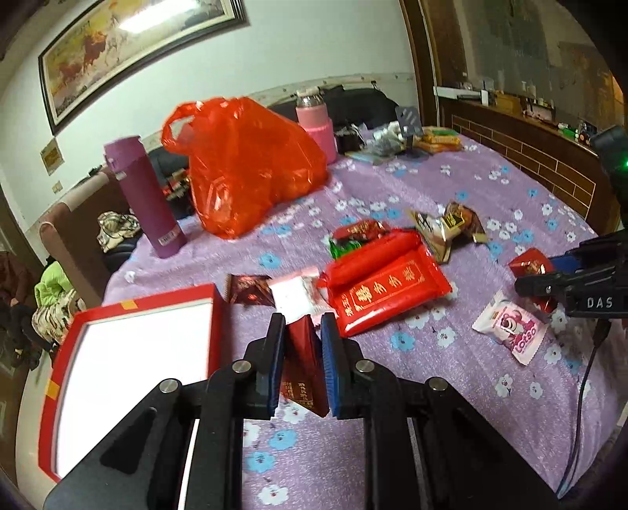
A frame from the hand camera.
Prompt: depth from camera for pixel (201,104)
1) 28.7 cm
2) 46.9 cm
Response: 1)

Prompt: Tell me the distance between the camera and the dark red snack packet at pixel (302,369).
1) 6.5 cm
2) 9.7 cm
3) 14.5 cm
4) 4.3 cm
Response: 2)

Prompt: Is the red box at pixel (130,353) nearer than 9 cm to the camera or not?
1) Yes
2) No
Response: 2)

Prompt: please estimate depth for pixel (265,281)
1) 25.3 cm
2) 41.8 cm
Response: 1)

Prompt: Find the distance between pixel (432,164) and the camera.
1) 27.4 cm
2) 44.3 cm
3) 17.0 cm
Response: 2)

Prompt: Pixel (301,147) vs pixel (247,458): how much deeper into the scene is the first?
1) 112.3 cm
2) 12.9 cm
3) 54.6 cm
4) 26.5 cm
Response: 4)

